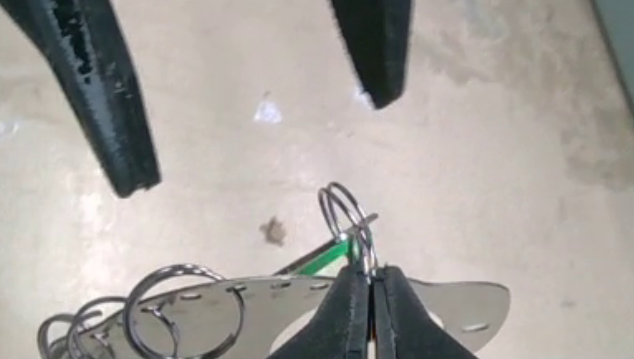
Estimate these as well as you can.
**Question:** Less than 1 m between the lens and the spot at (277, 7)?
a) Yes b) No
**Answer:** a) Yes

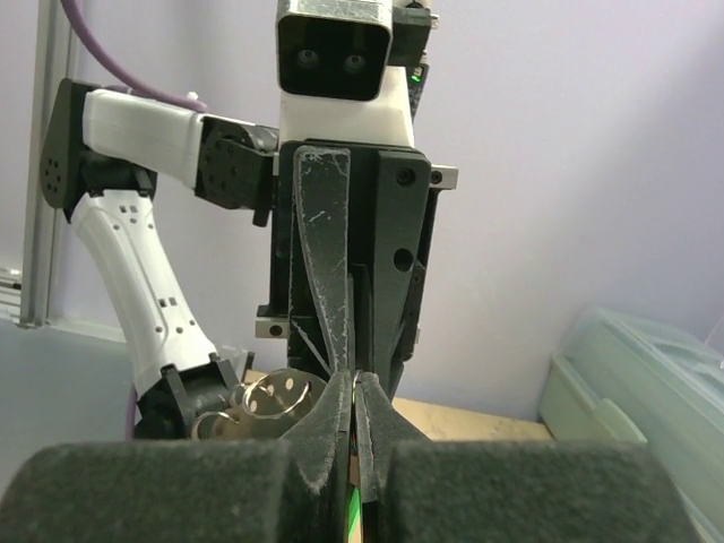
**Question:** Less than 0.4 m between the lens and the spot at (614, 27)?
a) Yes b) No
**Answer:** b) No

